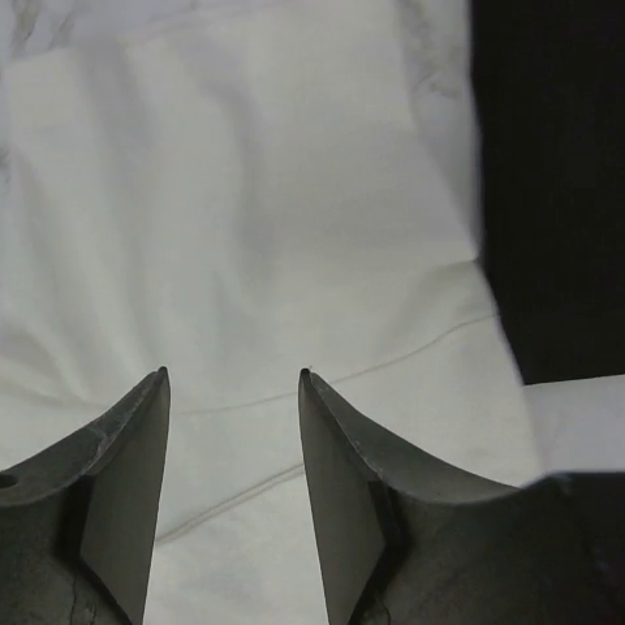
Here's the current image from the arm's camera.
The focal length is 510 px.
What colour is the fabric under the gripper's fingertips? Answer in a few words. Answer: White or off-white
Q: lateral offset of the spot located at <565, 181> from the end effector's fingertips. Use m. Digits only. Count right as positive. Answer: 0.157
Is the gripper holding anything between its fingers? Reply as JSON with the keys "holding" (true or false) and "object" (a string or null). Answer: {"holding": false, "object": null}
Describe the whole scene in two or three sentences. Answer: A piece of white fabric with soft wrinkles and visible seam or fold lines is spread over a pale, marble-patterned surface. A plain black area with a straight lower edge is on the right side. Two dark gripper fingers reach in from the bottom, with their tips apart above the fabric.
